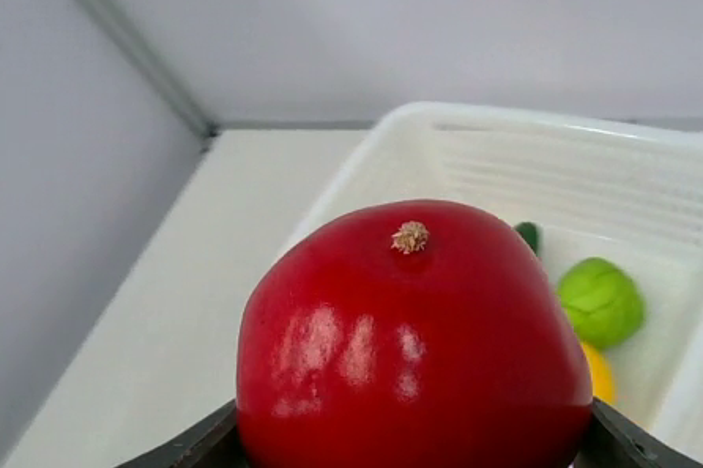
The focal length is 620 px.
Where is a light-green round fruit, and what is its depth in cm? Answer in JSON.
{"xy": [601, 297], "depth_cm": 43.6}
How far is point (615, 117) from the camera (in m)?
0.625
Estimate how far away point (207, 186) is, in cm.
81.4
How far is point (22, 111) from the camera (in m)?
0.708
